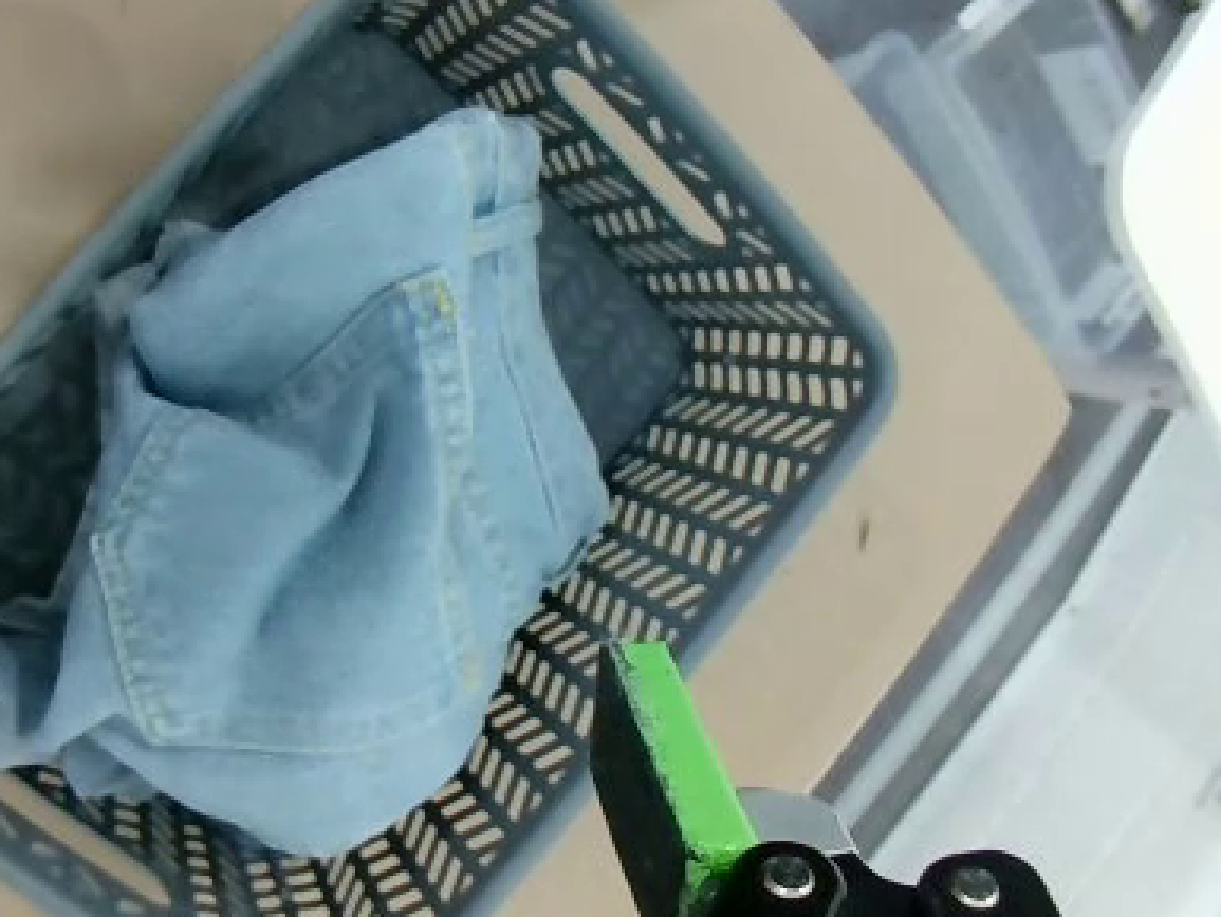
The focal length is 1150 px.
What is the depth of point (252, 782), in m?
0.31
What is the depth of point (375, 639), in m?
0.30
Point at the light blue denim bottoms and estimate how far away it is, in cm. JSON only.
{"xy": [334, 515], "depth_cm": 30.9}
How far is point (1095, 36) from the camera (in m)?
1.47
